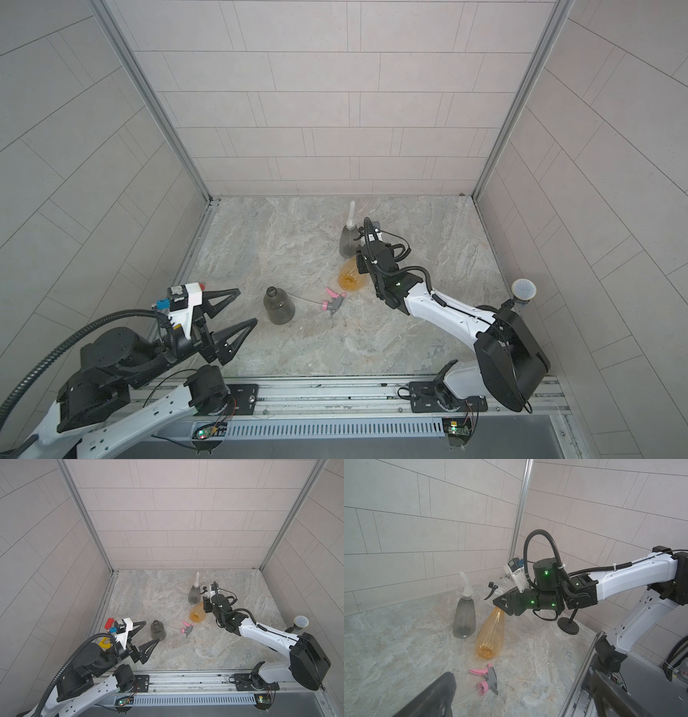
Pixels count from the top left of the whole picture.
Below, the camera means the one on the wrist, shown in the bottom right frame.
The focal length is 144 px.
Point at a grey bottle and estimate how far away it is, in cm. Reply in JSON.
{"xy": [465, 612], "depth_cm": 49.9}
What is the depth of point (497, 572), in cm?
99.5
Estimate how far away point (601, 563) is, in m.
0.71
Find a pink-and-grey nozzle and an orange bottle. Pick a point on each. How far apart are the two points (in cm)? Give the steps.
Pink-and-grey nozzle: at (489, 677), depth ≈ 42.5 cm
Orange bottle: at (491, 635), depth ≈ 46.4 cm
Difference in the image plane ≈ 10.7 cm
Depth difference = 46.4 - 42.5 = 3.9 cm
Straight-line distance = √(difference in the image plane² + depth difference²) = √(10.7² + 3.9²) = 11.4 cm
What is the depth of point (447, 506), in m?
0.59
